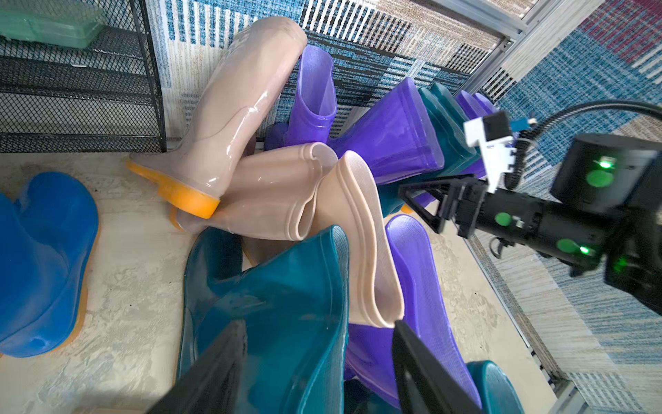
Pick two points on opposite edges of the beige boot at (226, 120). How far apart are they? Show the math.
Real span ≈ 27.2 cm
Edge pixels: (162, 196), (302, 31)
Span in pixels = sqrt((302 - 162)^2 + (196 - 31)^2) = 216 px
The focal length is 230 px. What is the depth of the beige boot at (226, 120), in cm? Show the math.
Distance from the camera = focal length * real span / span in pixels = 230 * 27.2 / 216 = 29.0 cm
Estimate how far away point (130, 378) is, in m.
0.300
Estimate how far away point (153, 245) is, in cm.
38.5
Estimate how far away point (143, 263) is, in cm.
36.8
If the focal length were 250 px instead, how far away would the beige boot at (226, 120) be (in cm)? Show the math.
Distance from the camera = focal length * real span / span in pixels = 250 * 27.2 / 216 = 31.5 cm
